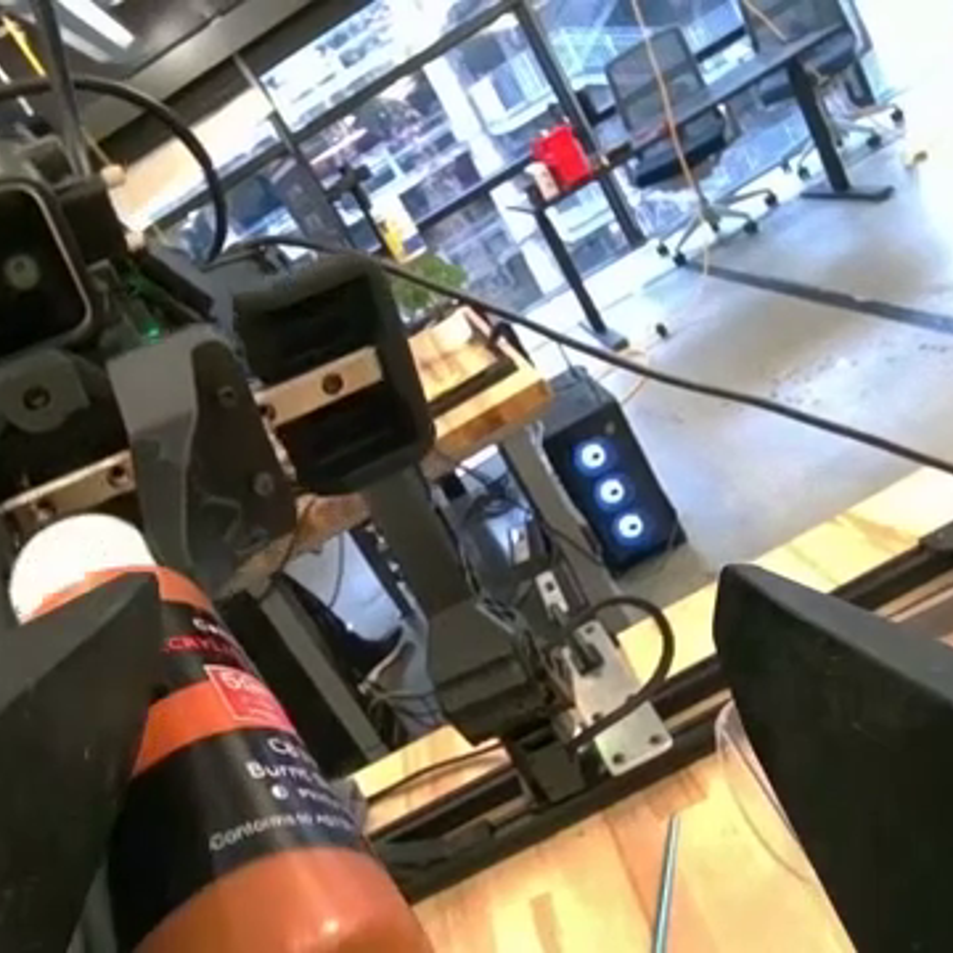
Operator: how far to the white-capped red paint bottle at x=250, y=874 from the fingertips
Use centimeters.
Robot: About 3.9 centimeters.
